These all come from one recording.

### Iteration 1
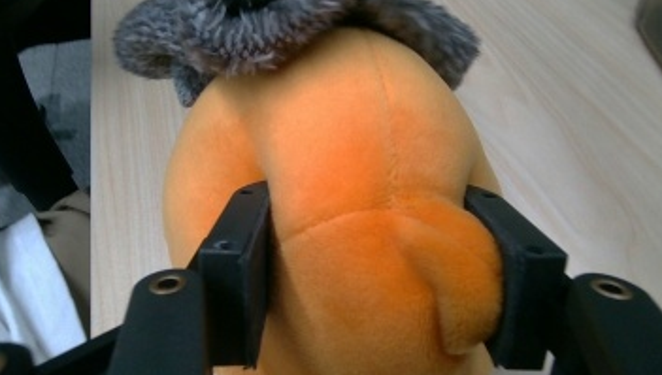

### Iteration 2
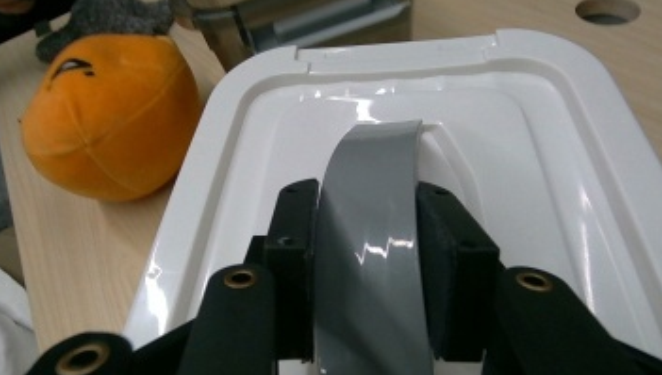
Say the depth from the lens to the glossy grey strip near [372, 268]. 8.3 centimetres
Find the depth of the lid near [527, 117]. 17.0 centimetres
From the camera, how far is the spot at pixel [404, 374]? 7.5 centimetres
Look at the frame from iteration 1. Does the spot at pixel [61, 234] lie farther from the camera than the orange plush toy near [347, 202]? yes
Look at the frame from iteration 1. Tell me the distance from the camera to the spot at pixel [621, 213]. 19.8 centimetres
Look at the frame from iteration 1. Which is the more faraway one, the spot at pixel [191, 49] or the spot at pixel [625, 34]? the spot at pixel [625, 34]
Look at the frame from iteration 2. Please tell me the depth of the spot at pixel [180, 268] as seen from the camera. 13.6 centimetres
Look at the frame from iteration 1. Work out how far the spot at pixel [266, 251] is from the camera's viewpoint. 8.5 centimetres
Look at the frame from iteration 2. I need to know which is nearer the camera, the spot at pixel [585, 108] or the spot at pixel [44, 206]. the spot at pixel [585, 108]
